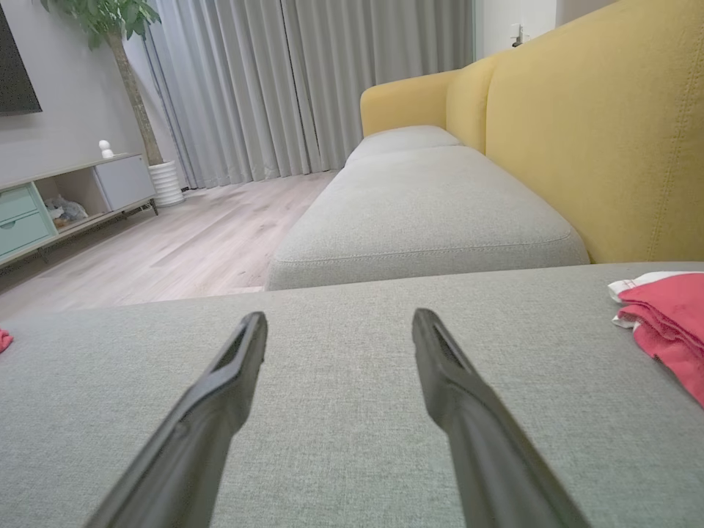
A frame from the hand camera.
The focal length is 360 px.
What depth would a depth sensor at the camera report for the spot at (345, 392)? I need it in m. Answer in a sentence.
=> The z-distance from the camera to the spot at (345, 392) is 0.25 m.
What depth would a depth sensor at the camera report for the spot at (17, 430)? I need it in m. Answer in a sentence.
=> The z-distance from the camera to the spot at (17, 430) is 0.26 m.
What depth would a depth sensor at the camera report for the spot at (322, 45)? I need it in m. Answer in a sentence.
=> The z-distance from the camera to the spot at (322, 45) is 3.33 m.
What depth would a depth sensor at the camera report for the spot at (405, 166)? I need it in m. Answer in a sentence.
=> The z-distance from the camera to the spot at (405, 166) is 1.16 m.
